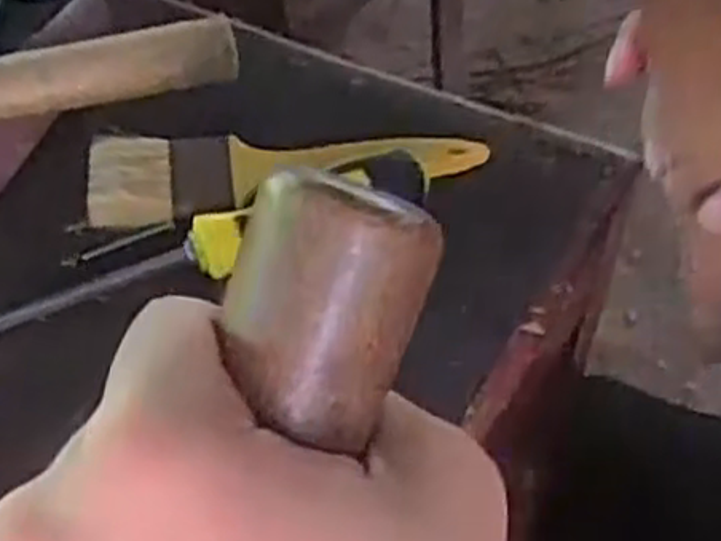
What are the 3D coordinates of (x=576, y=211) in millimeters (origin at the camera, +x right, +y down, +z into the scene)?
(101, -28, 533)

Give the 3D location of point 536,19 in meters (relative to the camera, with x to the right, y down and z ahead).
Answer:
(0.297, -0.430, 1.937)

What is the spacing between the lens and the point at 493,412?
1.419ft

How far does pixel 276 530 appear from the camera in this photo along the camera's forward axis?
0.515 feet

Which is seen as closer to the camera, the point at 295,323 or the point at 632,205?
the point at 295,323

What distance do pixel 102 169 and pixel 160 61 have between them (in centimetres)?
5.9

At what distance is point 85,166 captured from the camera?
0.491 meters

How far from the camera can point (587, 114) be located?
5.703 ft

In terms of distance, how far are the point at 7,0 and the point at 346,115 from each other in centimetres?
19.7

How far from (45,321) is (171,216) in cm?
7.5

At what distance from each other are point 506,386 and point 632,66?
0.129 metres

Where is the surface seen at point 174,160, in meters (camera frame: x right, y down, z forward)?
(-0.085, -0.050, 0.494)

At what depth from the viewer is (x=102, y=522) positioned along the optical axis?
0.499 feet

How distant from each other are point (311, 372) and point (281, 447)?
1.5cm

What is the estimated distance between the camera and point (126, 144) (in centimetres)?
49.6

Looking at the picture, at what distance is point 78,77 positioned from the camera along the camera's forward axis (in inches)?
17.16

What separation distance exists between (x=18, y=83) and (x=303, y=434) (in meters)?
0.304

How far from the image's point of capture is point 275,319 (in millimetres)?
178

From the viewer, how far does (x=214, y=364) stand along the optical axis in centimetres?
17.5
